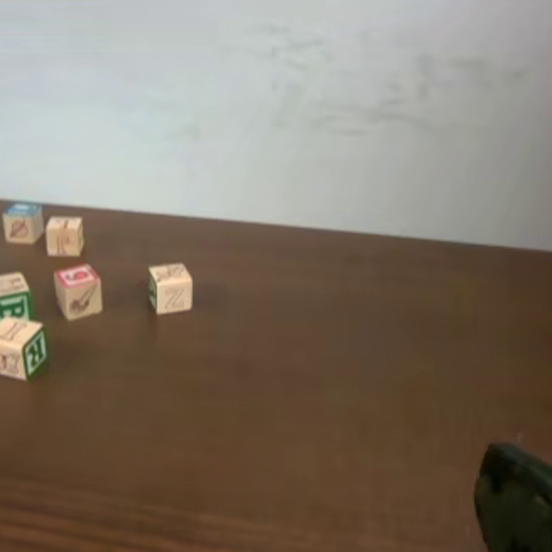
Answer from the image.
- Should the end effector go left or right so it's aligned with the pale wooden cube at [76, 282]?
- left
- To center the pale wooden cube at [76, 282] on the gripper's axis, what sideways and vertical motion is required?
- 110 mm to the left / 120 mm down
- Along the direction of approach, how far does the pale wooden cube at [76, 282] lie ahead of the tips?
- 316 mm
